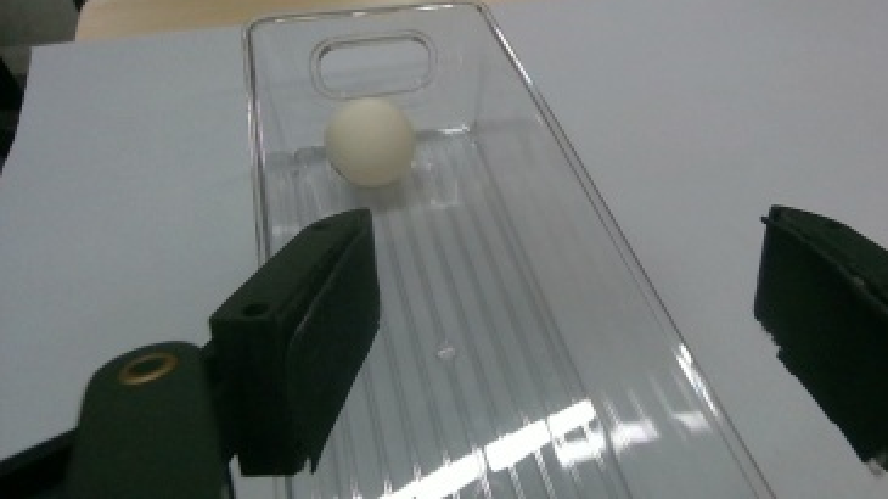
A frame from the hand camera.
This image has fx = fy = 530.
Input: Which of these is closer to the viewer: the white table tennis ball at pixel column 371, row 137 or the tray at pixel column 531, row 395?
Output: the tray
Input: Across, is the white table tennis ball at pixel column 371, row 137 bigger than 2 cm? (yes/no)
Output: yes
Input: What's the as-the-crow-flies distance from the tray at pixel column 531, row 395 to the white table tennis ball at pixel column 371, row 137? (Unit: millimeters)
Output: about 128 mm
